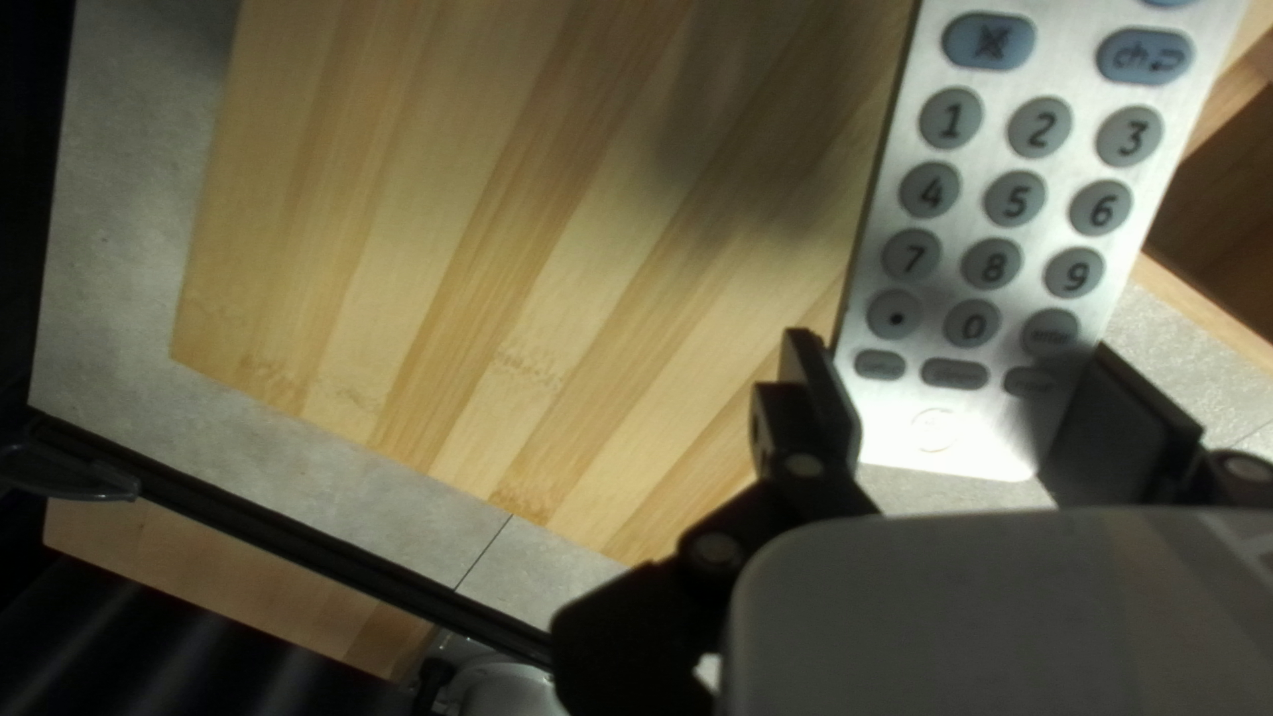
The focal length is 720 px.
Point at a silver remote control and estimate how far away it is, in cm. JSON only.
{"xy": [976, 285], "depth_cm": 13.2}
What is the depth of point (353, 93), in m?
0.168
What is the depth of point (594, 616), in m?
0.102
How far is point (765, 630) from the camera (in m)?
0.073
